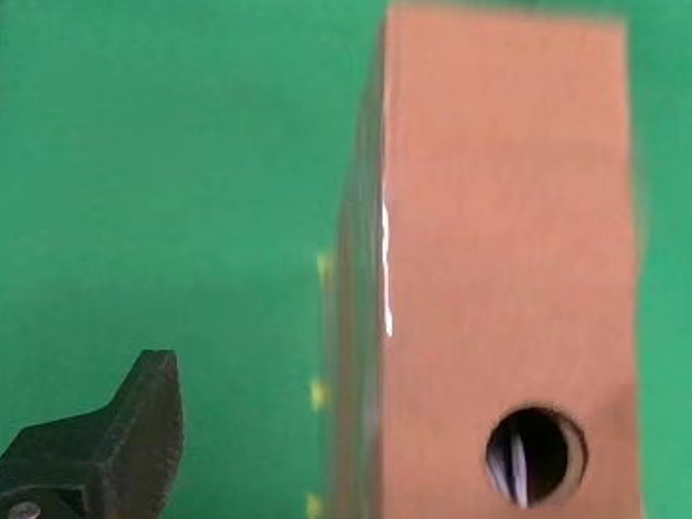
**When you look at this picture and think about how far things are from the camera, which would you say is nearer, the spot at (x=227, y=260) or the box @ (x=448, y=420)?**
the box @ (x=448, y=420)

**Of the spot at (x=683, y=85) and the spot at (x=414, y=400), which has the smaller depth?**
the spot at (x=414, y=400)

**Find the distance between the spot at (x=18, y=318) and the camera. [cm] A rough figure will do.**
41 cm

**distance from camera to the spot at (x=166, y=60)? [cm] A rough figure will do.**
43 cm

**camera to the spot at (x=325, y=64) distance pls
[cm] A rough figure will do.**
43 cm

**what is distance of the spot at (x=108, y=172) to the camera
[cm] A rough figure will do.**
42 cm

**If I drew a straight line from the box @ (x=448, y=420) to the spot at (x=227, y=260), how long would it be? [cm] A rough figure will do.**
27 cm

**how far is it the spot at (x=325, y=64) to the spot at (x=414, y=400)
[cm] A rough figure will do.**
31 cm

